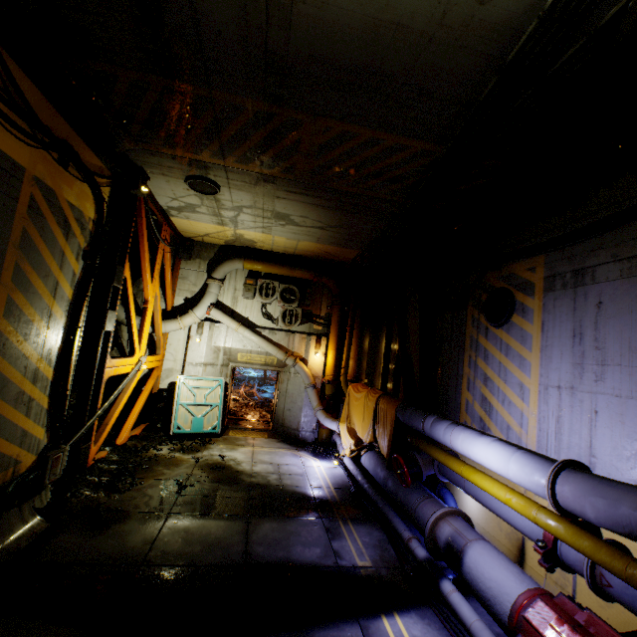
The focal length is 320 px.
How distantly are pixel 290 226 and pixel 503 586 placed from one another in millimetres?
9161

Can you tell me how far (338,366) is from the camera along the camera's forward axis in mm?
13070

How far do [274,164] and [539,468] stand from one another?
6.80 m

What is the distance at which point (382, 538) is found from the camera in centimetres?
614

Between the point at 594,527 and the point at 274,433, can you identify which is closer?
the point at 594,527

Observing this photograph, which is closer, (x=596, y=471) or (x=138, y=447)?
(x=596, y=471)

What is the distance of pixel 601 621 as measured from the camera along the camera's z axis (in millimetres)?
3414

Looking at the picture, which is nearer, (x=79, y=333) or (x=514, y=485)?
(x=514, y=485)

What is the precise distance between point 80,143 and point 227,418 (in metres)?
11.2

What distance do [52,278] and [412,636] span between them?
727cm

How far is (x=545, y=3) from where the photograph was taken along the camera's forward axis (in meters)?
3.23

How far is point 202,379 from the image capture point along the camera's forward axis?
449 inches

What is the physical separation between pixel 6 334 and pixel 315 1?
569cm

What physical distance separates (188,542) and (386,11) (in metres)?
7.89

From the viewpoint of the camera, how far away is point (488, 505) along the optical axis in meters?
5.21

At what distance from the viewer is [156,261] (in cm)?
974

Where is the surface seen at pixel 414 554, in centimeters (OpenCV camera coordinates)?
(163, 400, 539)

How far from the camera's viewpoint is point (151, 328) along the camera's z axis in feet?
36.4

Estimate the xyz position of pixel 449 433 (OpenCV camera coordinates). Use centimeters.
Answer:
(234, 205, 569)

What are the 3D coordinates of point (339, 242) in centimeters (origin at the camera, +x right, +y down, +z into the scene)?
(72, -257, 1074)

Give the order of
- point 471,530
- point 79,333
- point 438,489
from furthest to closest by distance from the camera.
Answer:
1. point 438,489
2. point 79,333
3. point 471,530

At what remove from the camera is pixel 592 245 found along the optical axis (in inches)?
191

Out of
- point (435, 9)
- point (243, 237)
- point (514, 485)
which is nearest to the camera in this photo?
point (435, 9)
